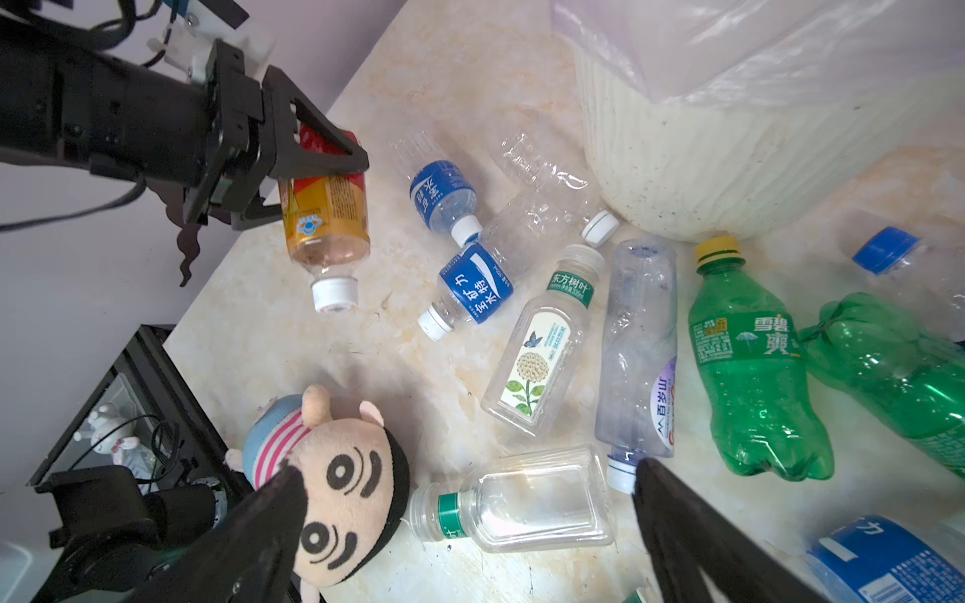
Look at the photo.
From the gripper, is the doll at (339,481) toward the left or right edge of the image?
left
The orange bottle at (323,223) doesn't move. Which direction in the frame, up or down, does the doll at (339,481) have to travel to reach it?
up
Name the horizontal side of the gripper, as seen in the picture, where the orange bottle at (323,223) is.
left
